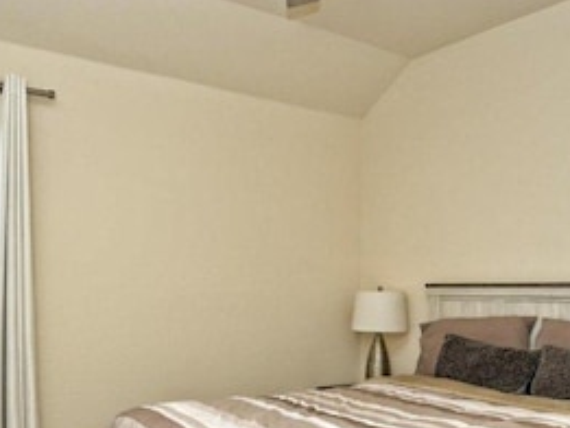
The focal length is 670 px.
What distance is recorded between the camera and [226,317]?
406 cm

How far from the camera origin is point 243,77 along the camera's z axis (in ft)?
13.6

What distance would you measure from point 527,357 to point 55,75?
275cm

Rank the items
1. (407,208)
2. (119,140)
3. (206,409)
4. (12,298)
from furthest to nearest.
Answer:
(407,208) → (119,140) → (12,298) → (206,409)

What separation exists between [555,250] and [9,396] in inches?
112

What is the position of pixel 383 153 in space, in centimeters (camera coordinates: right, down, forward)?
(67, -39, 467)

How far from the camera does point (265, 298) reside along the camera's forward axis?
4.26m

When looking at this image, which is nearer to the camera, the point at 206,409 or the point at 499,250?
the point at 206,409

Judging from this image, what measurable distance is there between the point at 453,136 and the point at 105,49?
6.80 ft

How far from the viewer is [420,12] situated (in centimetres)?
377

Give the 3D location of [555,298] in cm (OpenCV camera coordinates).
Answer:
(139, 44, 347)

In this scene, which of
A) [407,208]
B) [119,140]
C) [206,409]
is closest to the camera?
[206,409]

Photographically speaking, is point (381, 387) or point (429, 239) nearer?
point (381, 387)

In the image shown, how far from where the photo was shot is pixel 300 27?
3.93 metres

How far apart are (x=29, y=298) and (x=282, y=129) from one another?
199cm

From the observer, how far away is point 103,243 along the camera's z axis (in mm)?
3616

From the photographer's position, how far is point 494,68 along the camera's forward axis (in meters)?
3.97

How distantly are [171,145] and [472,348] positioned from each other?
2.01 metres

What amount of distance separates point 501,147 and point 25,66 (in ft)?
8.51

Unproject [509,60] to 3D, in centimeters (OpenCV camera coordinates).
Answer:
(125, -84, 389)

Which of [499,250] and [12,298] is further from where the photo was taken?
[499,250]

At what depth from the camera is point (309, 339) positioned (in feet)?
14.6

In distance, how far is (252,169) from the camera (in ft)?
14.0
